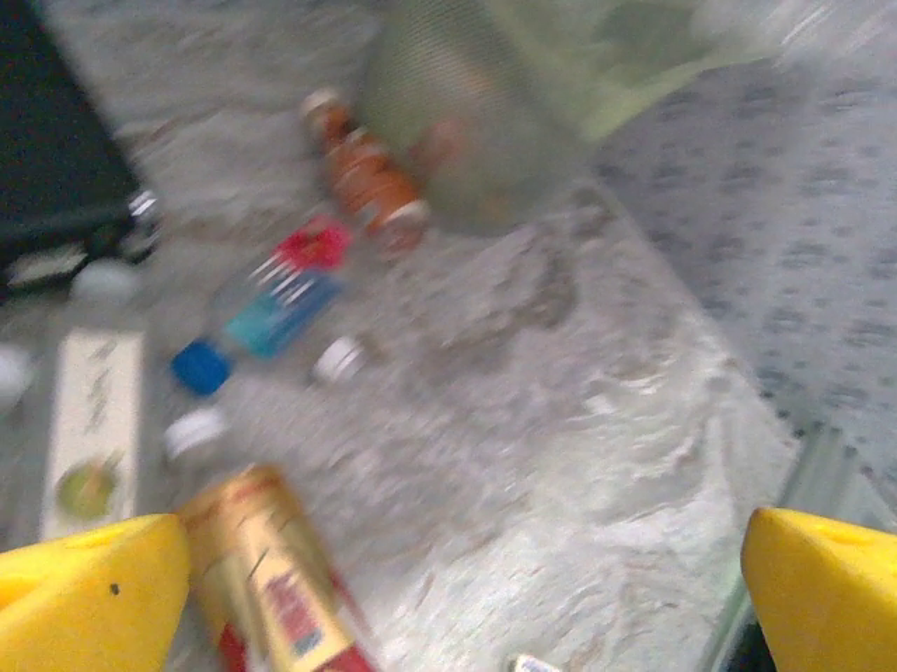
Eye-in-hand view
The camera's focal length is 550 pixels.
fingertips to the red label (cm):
21
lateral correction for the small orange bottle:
left
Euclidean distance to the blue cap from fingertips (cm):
27
